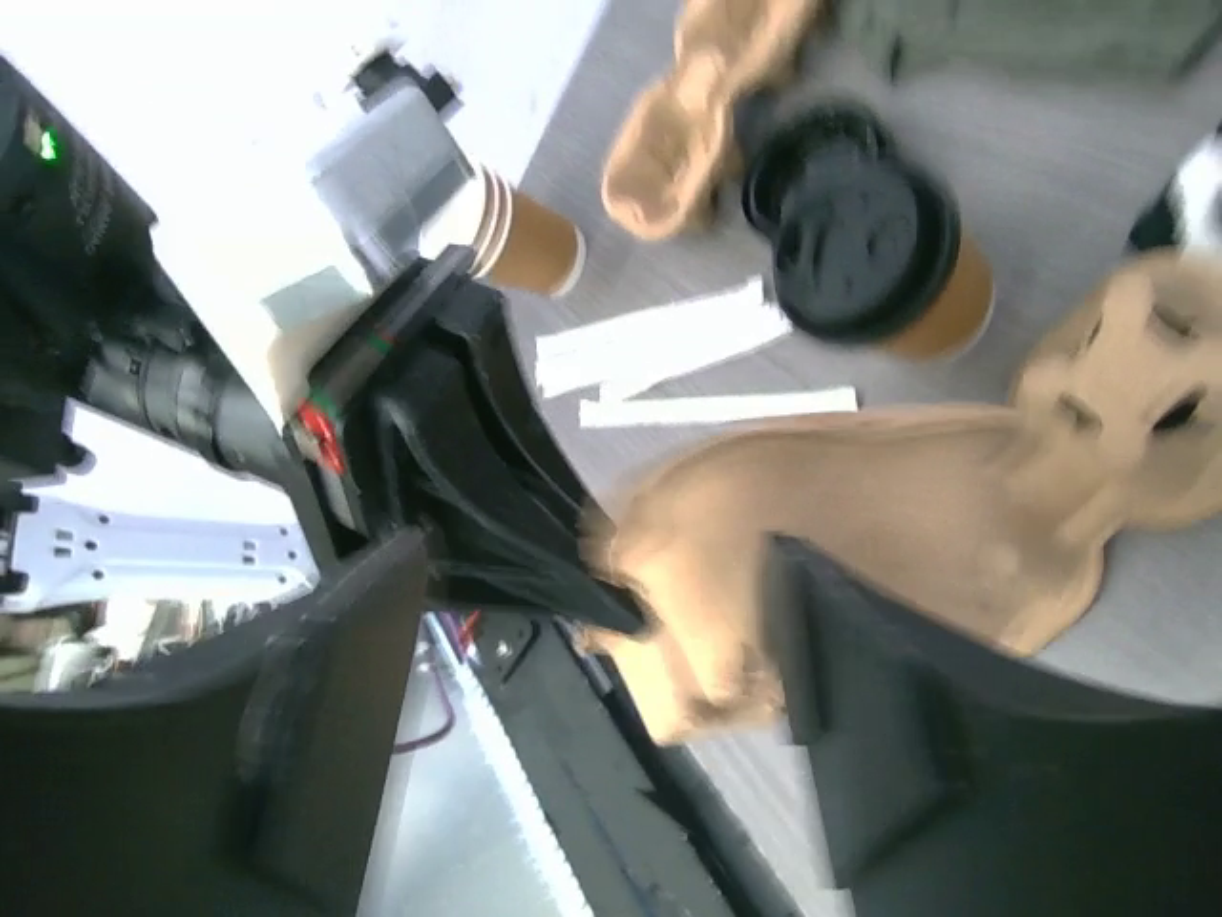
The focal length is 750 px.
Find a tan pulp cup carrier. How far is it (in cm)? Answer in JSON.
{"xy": [736, 46], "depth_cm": 48.2}
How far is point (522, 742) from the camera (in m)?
0.598
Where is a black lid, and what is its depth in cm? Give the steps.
Location: (867, 239)
Edge pixels: (838, 341), (891, 161)
Span in the image = √((891 - 838)² + (341 - 161)²) = 188 px
Physical span ≈ 8.1 cm
Depth = focal length · physical span / span in the image = 750 · 8.1 / 188 = 32.3 cm
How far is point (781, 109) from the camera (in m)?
0.503
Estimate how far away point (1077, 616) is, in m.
0.334
